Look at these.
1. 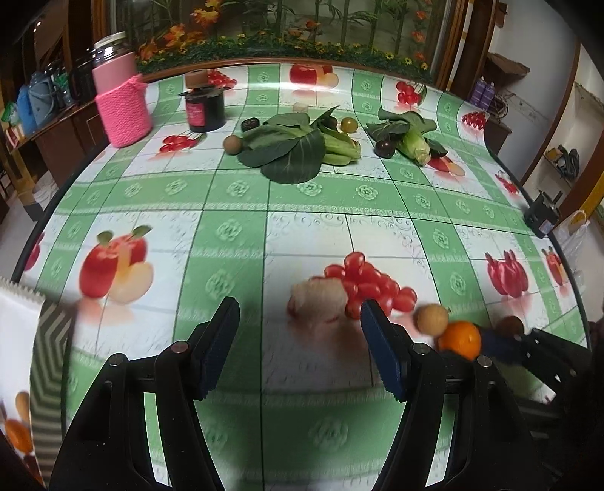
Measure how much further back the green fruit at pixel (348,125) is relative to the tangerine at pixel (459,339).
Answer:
About 18.1 centimetres further away.
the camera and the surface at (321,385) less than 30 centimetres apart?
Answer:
Yes.
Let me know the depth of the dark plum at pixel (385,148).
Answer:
26.6 centimetres from the camera.
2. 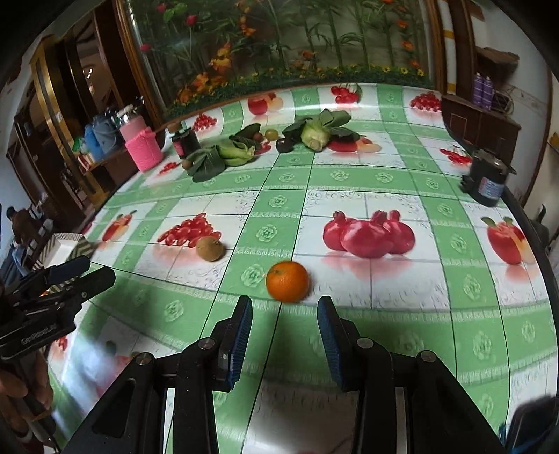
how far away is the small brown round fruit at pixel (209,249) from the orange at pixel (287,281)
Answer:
About 8.8 centimetres, straight-line.
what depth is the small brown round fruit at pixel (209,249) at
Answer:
19.1 centimetres or so.
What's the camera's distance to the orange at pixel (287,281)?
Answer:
Estimated at 14.4 centimetres.
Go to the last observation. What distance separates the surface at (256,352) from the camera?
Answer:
Close to 14.0 centimetres.
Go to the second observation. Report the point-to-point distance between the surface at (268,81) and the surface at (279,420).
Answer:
I'd say 137.7 centimetres.
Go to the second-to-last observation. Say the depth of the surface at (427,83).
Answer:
Somewhere near 91.6 centimetres.
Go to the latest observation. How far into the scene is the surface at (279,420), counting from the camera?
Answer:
I'd estimate 10.4 centimetres.
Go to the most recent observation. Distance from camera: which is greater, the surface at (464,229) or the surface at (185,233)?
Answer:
That's the surface at (185,233).
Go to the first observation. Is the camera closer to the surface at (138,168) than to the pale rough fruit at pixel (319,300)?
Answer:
No.
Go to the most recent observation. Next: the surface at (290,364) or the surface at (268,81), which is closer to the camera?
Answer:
The surface at (290,364) is the nearer one.
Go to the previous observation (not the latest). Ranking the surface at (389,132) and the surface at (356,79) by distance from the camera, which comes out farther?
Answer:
The surface at (356,79) lies farther out.
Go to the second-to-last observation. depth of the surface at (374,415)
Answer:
The surface at (374,415) sits about 11.0 centimetres away.
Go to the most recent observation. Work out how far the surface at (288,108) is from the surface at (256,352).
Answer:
Close to 50.1 centimetres.
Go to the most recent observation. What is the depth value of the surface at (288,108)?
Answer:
Maybe 43.3 centimetres.
